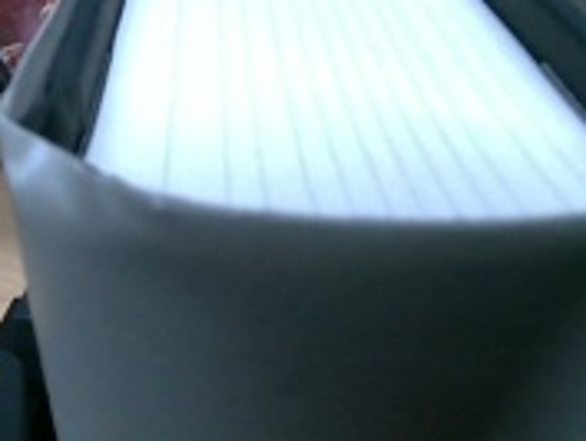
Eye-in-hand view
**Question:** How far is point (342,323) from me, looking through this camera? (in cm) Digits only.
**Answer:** 5

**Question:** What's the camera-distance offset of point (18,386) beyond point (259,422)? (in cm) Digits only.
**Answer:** 2

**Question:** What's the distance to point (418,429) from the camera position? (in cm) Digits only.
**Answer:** 5

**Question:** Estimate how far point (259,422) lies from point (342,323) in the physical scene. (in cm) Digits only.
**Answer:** 1

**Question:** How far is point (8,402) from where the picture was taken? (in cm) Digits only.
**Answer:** 7

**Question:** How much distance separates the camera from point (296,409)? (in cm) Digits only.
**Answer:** 5

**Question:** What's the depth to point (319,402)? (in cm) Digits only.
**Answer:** 5

